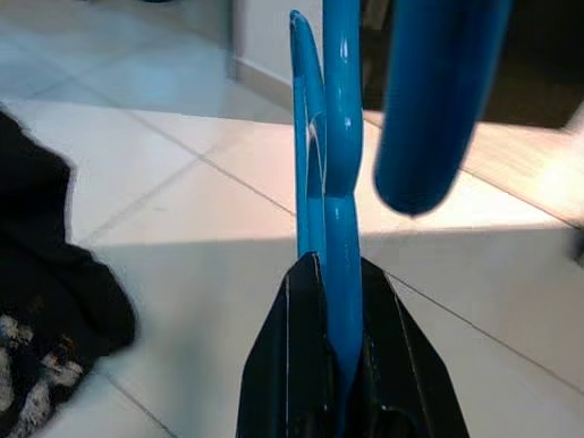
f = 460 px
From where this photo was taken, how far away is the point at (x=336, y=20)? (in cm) Somewhere near 7.5 centimetres.
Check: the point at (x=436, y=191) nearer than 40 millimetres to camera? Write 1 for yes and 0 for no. 0
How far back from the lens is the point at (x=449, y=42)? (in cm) The point at (x=449, y=42) sits about 6.1 centimetres away.
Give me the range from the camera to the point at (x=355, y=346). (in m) It's roughly 0.070 metres from the lens.
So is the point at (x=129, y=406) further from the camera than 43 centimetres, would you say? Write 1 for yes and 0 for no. 1
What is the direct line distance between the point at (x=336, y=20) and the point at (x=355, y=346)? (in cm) About 5.2 centimetres.
